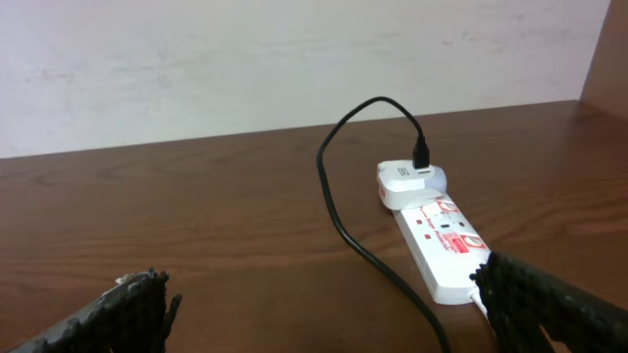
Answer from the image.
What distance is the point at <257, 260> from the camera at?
Around 12.9 in.

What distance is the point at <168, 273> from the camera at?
Around 12.7 in.

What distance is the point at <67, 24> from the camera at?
Around 19.6 in.

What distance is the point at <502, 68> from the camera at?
Around 22.7 in.

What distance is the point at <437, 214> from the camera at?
Around 12.7 in.

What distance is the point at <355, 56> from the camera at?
Around 21.8 in.

